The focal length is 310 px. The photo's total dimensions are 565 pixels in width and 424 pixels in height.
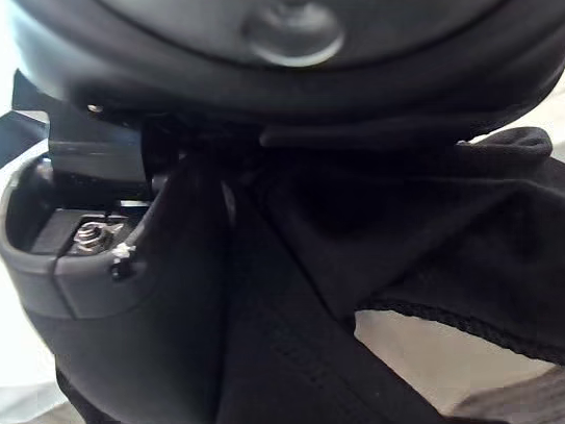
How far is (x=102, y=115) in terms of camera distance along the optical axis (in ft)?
0.186

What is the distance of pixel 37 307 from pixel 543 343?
11.4cm

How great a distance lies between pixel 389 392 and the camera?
6.3cm

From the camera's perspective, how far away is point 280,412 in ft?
0.206

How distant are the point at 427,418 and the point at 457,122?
6.0 cm

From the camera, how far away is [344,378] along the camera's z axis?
0.064 metres

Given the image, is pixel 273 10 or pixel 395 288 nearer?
pixel 273 10

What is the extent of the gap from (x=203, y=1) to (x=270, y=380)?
0.068 meters

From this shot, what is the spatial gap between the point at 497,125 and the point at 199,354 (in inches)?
3.22

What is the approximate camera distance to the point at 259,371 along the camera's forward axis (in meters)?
0.066

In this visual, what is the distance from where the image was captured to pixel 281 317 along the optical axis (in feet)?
0.224

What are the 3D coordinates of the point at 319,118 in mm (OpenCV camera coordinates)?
(7, -18, 62)

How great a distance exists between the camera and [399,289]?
0.083 metres

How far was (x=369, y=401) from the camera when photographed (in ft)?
0.205

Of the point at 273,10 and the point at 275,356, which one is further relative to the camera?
the point at 275,356

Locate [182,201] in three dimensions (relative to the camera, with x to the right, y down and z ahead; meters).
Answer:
(-0.020, -0.002, 0.061)

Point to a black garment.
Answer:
[437, 224]
